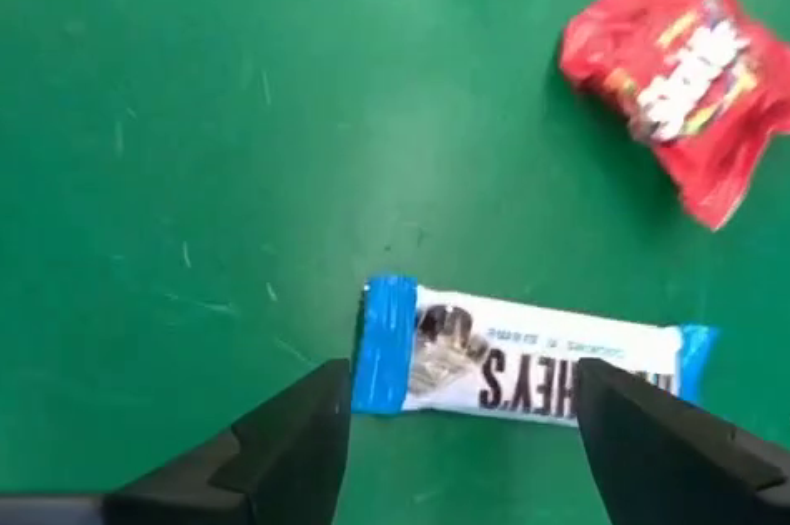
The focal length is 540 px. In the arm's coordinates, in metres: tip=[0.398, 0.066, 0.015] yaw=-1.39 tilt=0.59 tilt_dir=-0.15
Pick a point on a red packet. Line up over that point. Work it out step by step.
Red packet: pixel (711, 87)
Going straight down, the gripper lands at: (447, 388)
Error right in the picture ≈ 0.074 m
Error up in the picture ≈ 0.083 m
Picture right, in the arm's axes = (cos(yaw), sin(yaw)) = (cos(-1.39), sin(-1.39)) = (0.180, -0.984)
Picture up, in the arm's axes = (-sin(yaw), cos(yaw)) = (0.984, 0.180)
Move = error right * picture right + error up * picture up = 0.074 * (0.180, -0.984) + 0.083 * (0.984, 0.180) = (0.095, -0.058) m
Goal = tip + move = (0.398, 0.066) + (0.095, -0.058) = (0.493, 0.008) m
Distance to move = sqrt(0.095^2 + (-0.058)^2) = 0.111 m
Lined up before moving (within 0.02 m)? 0.111 >= 0.02, so no
